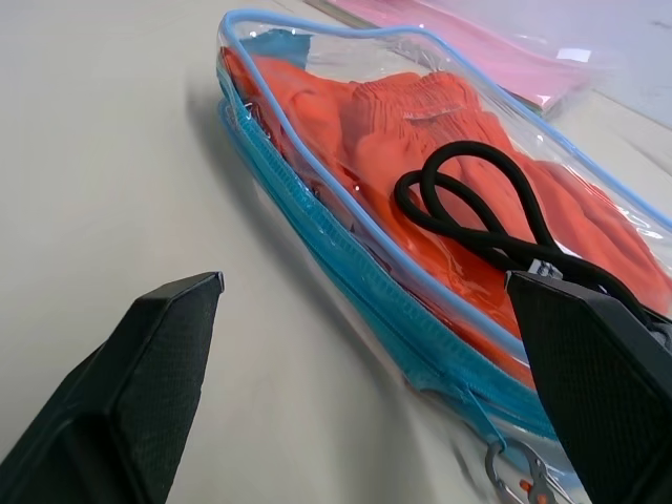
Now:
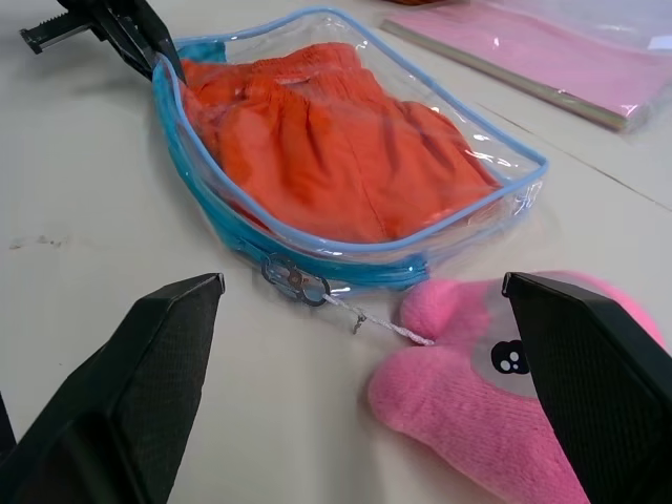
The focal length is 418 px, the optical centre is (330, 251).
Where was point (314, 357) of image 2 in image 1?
hidden
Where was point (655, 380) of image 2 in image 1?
on the gripper
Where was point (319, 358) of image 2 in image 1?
hidden
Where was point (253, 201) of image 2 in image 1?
moved
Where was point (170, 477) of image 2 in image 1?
on the gripper
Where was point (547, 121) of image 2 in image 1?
hidden
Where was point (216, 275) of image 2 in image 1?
on the gripper
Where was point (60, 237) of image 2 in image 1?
out of view
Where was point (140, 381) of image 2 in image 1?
on the gripper
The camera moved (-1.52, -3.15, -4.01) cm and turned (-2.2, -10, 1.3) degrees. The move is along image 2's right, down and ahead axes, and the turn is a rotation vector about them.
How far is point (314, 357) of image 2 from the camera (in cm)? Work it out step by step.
Same point in image 1: hidden, so can't triangulate
Depth ≈ 18.1 cm
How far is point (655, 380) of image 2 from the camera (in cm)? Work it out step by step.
Same point in image 1: it moves with the camera, so can't triangulate
Depth ≈ 5.8 cm
